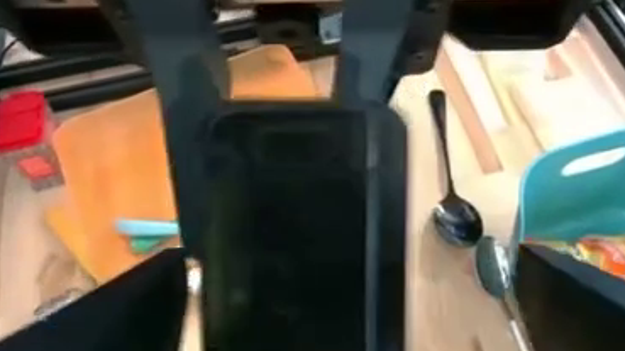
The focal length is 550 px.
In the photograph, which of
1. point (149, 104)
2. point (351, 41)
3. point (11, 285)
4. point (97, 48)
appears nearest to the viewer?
point (351, 41)

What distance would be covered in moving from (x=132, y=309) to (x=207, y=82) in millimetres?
78

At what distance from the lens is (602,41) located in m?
0.653

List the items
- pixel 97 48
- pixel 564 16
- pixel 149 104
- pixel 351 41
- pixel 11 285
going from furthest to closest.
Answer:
pixel 149 104 > pixel 11 285 > pixel 97 48 > pixel 564 16 > pixel 351 41

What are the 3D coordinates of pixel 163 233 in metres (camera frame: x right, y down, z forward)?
(-0.147, 0.057, 0.544)

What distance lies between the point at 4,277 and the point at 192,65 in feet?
1.611

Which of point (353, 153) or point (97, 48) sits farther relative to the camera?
point (97, 48)

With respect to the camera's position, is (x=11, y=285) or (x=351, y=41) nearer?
(x=351, y=41)

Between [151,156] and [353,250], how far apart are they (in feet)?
1.818

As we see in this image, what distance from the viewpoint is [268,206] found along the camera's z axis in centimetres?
7.6

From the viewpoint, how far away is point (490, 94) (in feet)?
2.039

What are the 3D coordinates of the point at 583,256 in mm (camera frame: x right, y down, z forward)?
(222, 67, 449)

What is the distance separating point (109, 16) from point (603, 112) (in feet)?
1.908

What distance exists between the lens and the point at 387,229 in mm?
76

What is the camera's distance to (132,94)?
659mm

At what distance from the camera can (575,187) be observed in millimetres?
483

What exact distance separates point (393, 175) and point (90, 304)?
4.7 cm

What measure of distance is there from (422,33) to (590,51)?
580 millimetres

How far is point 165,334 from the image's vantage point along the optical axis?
0.306 ft

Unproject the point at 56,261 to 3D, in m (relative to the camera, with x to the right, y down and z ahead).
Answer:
(-0.252, 0.085, 0.540)

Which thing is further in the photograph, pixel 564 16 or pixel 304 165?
pixel 564 16

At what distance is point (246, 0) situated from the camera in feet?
0.543

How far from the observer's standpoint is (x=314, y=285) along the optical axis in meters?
0.076
